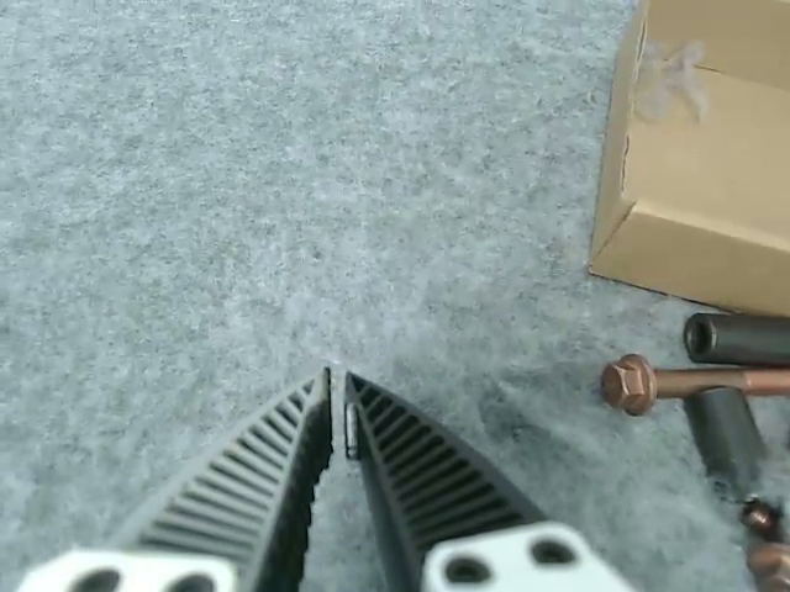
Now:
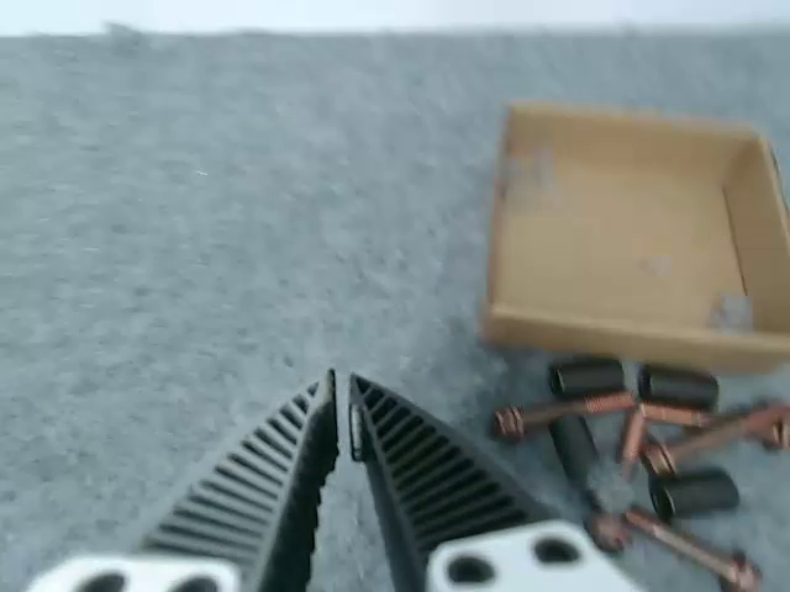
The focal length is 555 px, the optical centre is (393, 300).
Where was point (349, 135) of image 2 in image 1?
[428, 6]
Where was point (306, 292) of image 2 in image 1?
[353, 182]
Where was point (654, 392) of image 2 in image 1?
out of view
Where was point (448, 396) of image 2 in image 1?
[541, 336]
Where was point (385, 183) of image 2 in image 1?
[470, 65]
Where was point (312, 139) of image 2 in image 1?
[380, 6]
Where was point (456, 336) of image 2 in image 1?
[554, 262]
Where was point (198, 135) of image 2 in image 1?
out of view
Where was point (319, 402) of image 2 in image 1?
on the gripper
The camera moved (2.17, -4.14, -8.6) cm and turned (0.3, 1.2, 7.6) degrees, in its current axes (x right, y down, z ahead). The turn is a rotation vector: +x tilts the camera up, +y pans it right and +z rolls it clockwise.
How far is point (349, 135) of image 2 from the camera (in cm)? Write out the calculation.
Same point in image 1: (428, 6)
Lens distortion: small
Without the rotation = (428, 6) rotated by (-0.3, -1.2, -7.6) degrees = (377, 9)
Disparity in y = 9 - 135 = -126 px
Pixels from centre = 9 - 300 = -291 px
Depth = (focal length × move down - pixels from centre × move ahead) / disparity = (555 × (-4.14) - (-291) × (-8.6)) / (-126) = (-2297.7 - 2502.6) / (-126) = -4800.3 / (-126) = 38.1 cm
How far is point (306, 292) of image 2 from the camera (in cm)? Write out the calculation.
Same point in image 1: (353, 182)
Lens distortion: small
Without the rotation = (353, 182) rotated by (-0.3, -1.2, -7.6) degrees = (326, 192)
Disparity in y = 192 - 292 = -100 px
Pixels from centre = 192 - 300 = -108 px
Depth = (focal length × move down - pixels from centre × move ahead) / disparity = (555 × (-4.14) - (-108) × (-8.6)) / (-100) = (-2297.7 - 928.8) / (-100) = -3226.5 / (-100) = 32.3 cm
